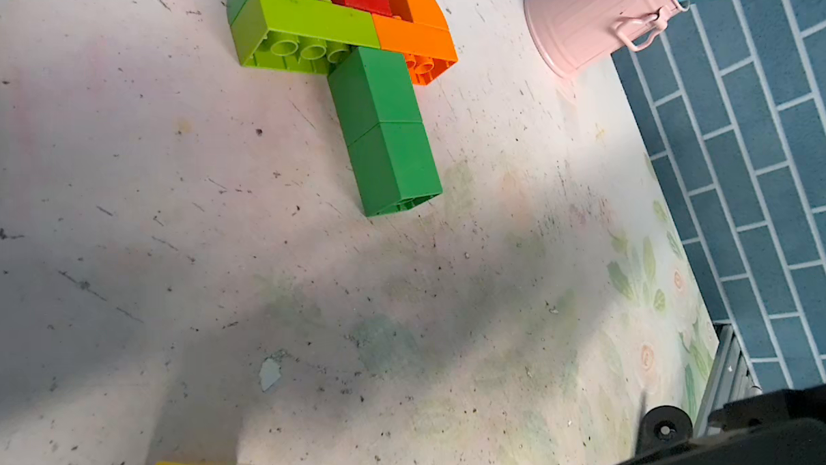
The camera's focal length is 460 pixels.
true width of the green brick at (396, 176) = 0.044 meters
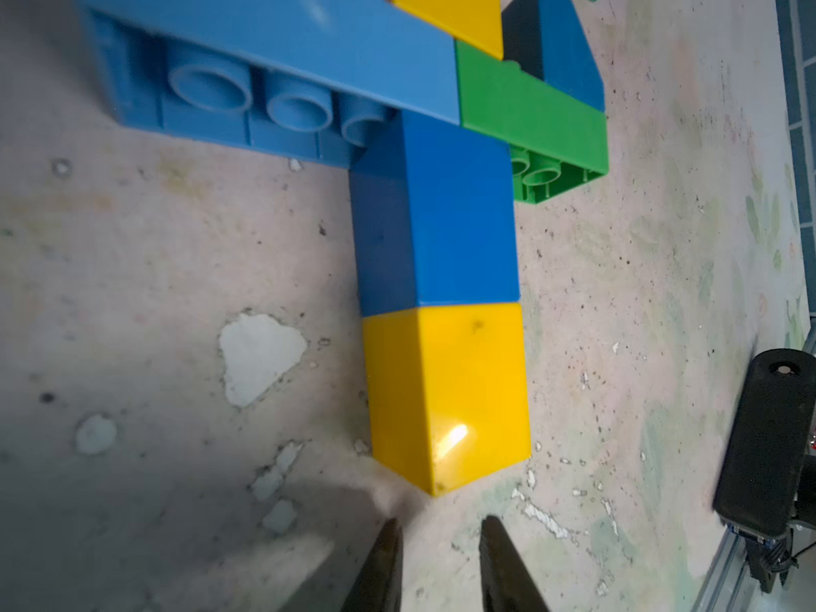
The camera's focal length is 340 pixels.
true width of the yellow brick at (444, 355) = 0.042 meters
